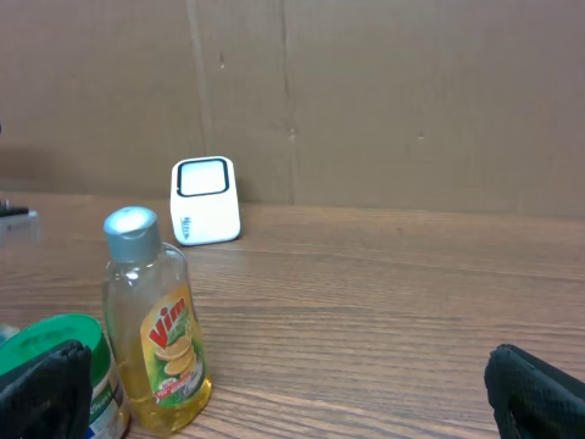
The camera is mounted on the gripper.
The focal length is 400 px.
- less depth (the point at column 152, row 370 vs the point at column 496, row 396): The point at column 496, row 396
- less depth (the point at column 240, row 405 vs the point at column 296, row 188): The point at column 240, row 405
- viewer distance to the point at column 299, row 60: 56.2 centimetres
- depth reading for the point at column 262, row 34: 56.0 centimetres
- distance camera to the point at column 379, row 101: 55.7 centimetres
